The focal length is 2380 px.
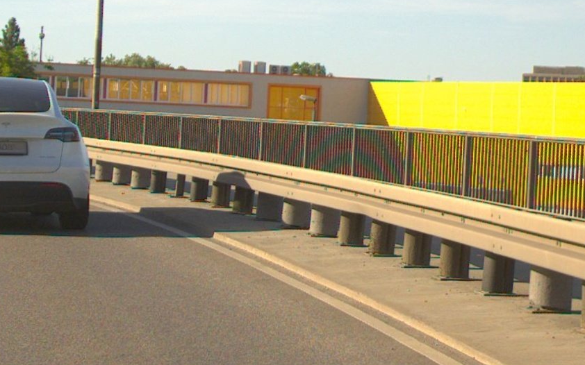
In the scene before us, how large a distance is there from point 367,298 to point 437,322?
2.04 m

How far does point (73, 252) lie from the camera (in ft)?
69.7

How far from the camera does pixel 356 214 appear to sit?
2315 cm

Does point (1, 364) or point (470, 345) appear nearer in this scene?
point (1, 364)

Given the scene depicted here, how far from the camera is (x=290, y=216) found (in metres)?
25.7

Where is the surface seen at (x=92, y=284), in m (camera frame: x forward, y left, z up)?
(18.14, 1.52, -0.77)

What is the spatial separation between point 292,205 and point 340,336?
36.2 ft

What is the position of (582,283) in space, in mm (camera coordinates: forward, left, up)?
(15241, -1846, -637)

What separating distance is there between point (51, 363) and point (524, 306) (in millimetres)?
3947

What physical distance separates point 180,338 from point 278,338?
604 mm

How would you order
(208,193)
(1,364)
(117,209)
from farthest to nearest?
(208,193), (117,209), (1,364)

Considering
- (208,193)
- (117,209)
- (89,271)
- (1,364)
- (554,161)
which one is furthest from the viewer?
(208,193)

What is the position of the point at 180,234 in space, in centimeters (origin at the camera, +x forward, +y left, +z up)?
(2414, 113, -53)

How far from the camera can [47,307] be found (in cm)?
1622

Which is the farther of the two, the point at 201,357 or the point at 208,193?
the point at 208,193

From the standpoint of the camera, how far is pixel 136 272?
19599 millimetres

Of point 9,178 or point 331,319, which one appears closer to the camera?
point 331,319

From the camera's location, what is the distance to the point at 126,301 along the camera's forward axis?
55.3 feet

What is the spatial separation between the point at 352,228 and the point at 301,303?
254 inches

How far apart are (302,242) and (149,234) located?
98.3 inches

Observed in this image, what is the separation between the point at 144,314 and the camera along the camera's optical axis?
621 inches

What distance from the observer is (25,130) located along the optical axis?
23853mm

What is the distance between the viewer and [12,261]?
20.2 meters
